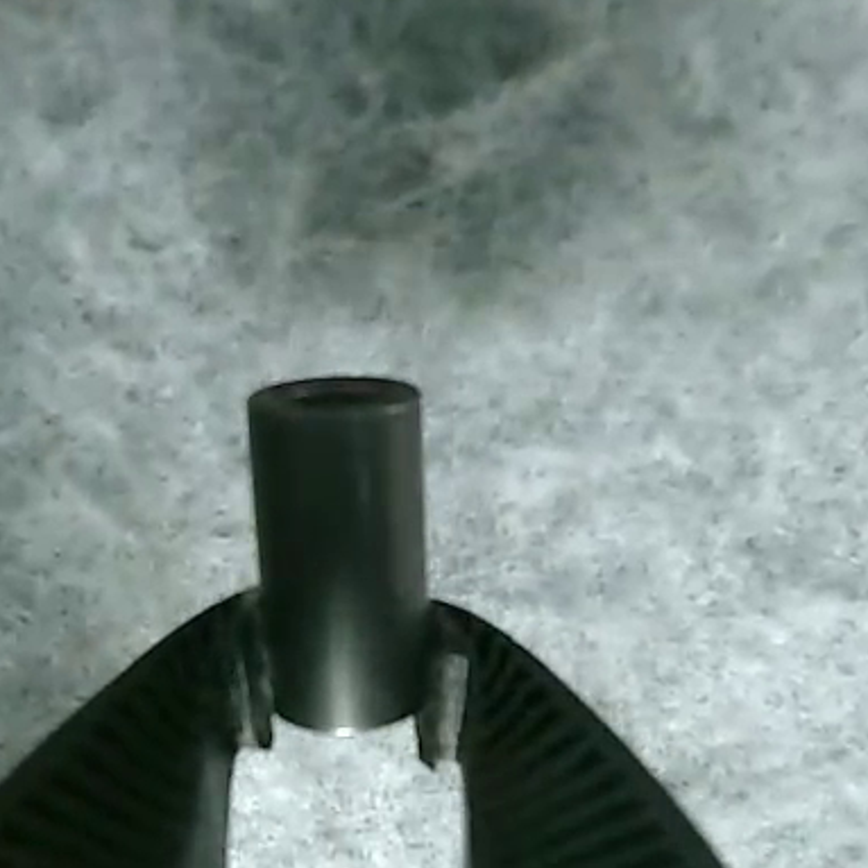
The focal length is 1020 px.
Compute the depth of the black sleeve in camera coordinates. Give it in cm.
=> about 10.9cm
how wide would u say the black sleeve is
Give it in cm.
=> about 1.8cm
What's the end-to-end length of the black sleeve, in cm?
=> about 4.0cm
